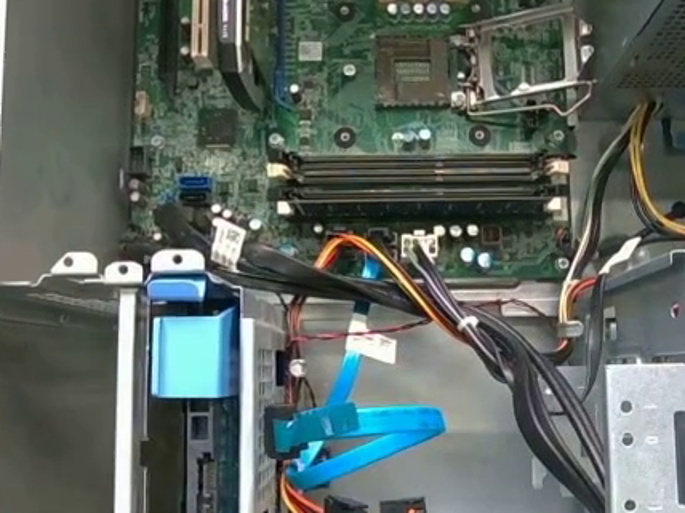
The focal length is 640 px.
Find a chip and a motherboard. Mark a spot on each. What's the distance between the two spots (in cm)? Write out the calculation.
Chip: pixel (218, 122), depth: about 35.4 cm
Motherboard: pixel (338, 80), depth: about 35.8 cm
Offset in the image plane: about 7.1 cm
Depth offset = 35.8 - 35.4 = 0.4 cm
Total distance = sqrt(offset in the image plane^2 + depth offset^2) = sqrt(7.1^2 + 0.4^2) = 7.1 cm
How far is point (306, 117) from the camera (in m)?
0.354
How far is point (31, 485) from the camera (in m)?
0.254
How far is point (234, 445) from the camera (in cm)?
21.9
